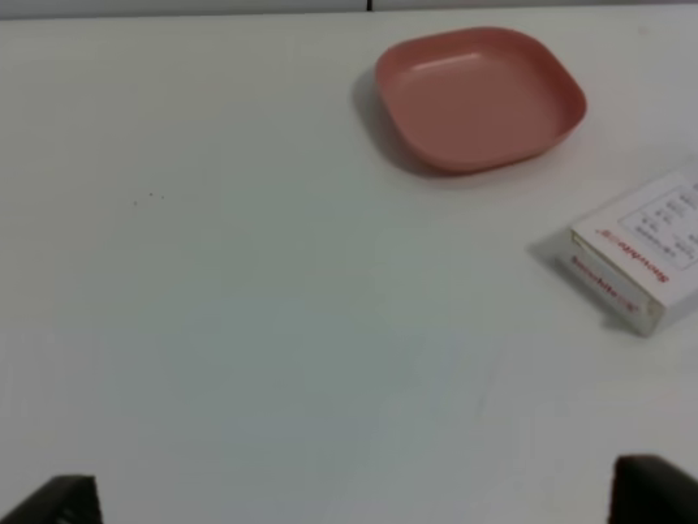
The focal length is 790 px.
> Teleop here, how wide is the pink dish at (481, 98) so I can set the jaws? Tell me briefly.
Something like 0.132 m.
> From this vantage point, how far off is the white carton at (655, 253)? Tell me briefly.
Roughly 0.447 m.
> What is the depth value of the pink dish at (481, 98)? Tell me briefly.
About 0.572 m.
